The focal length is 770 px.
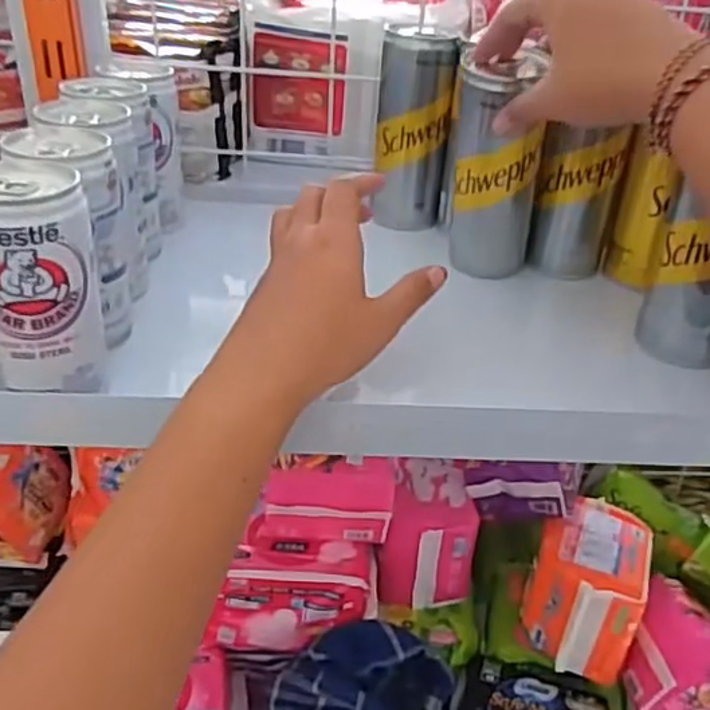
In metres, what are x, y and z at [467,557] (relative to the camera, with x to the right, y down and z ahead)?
(0.094, 0.170, 0.638)

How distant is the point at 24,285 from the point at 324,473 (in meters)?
0.307

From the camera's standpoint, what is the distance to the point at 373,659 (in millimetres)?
595

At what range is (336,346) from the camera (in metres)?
0.340

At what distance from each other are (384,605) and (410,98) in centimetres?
41.5

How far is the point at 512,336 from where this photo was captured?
541mm

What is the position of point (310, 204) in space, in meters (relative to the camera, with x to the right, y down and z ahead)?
(-0.022, -0.074, 0.382)

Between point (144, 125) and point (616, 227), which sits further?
point (616, 227)

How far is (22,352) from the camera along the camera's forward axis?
1.092 feet

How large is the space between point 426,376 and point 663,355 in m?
0.165

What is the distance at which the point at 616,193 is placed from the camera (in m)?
0.490

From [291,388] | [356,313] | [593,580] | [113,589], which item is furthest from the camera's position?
[593,580]

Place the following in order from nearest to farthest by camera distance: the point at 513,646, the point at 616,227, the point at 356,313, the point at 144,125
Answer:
the point at 356,313 → the point at 144,125 → the point at 616,227 → the point at 513,646

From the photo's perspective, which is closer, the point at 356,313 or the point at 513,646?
the point at 356,313

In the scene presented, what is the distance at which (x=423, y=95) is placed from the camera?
0.523 meters

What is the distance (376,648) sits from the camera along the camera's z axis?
1.962 feet

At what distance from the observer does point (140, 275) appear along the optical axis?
17.86 inches

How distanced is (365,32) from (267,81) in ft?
0.292

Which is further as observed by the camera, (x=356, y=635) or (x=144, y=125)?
(x=356, y=635)

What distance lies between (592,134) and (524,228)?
0.070m

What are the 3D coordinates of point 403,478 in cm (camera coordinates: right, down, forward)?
(4.2, 10.7, 66.6)

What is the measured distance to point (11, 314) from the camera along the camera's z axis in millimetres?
324

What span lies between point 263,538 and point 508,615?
0.226m
